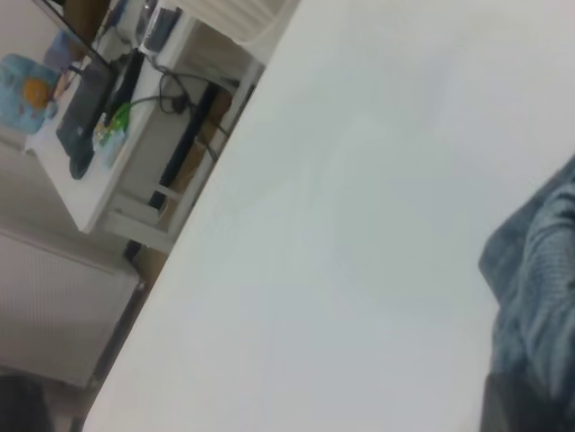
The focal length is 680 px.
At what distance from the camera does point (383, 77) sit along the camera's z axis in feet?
1.61

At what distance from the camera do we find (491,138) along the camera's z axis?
0.38 meters

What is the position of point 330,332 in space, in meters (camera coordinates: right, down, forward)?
(0.028, 0.077, 0.446)

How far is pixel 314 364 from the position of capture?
448 millimetres

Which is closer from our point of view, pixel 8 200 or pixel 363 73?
pixel 363 73

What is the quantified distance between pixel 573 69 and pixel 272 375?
281 millimetres

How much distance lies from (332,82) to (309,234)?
12.7 cm

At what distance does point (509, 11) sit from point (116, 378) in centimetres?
53.3

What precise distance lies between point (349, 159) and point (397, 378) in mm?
176

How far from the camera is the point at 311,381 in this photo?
17.52 inches

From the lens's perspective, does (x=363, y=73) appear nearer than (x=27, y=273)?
Yes

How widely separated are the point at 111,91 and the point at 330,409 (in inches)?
51.34

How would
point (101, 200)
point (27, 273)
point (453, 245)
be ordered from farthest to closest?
point (27, 273) → point (101, 200) → point (453, 245)

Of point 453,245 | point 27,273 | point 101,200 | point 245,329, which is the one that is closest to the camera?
point 453,245

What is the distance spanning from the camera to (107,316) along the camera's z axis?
3.08 meters

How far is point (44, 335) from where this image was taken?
9.859ft

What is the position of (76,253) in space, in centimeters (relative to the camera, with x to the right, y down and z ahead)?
(-88.9, 15.9, 290.7)

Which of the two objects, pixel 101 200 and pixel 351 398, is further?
pixel 101 200

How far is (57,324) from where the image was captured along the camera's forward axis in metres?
3.00

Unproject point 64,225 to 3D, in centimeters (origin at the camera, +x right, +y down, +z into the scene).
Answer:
(-96.7, 4.2, 299.6)

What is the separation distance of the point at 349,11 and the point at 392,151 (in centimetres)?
16.7

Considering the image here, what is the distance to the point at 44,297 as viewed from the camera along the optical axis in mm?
2922

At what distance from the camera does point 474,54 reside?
0.42 meters
